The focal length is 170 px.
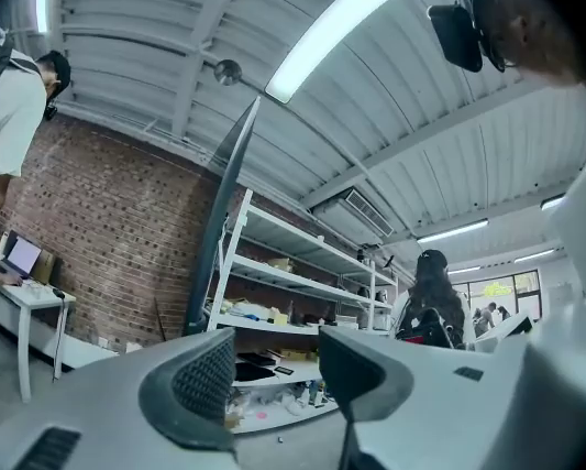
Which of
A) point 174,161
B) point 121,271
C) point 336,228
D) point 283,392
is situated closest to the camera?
point 121,271

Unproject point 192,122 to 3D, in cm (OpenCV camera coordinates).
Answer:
(-114.4, -136.7, 157.6)

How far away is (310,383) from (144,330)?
184.0 cm

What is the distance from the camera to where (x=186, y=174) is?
160.4cm

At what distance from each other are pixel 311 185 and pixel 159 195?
76.28 inches

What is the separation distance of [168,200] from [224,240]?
2.390 ft

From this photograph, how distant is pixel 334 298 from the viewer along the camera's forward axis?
2.18 m

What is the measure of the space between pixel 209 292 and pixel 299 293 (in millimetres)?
1151

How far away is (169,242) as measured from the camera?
134.1cm

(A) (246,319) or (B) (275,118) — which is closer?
(A) (246,319)

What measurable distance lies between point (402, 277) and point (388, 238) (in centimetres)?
217.0

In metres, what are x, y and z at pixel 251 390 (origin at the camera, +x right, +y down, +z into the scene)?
(-0.368, 1.484, 1.170)

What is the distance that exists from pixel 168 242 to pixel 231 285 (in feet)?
2.51

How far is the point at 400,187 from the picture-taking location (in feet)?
6.97

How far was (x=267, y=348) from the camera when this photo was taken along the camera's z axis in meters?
1.57

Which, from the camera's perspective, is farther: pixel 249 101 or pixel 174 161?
pixel 174 161

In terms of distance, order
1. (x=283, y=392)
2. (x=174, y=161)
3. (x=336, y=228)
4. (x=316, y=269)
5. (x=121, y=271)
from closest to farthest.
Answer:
(x=121, y=271) < (x=283, y=392) < (x=174, y=161) < (x=316, y=269) < (x=336, y=228)

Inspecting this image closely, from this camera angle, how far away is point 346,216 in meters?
2.39

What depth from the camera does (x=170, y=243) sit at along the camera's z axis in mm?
1344

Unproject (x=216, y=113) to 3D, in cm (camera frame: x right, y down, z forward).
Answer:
(-80.4, -135.0, 150.0)

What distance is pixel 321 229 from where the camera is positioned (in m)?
2.73

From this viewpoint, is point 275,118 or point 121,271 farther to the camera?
point 275,118

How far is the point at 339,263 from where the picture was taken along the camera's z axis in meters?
2.12
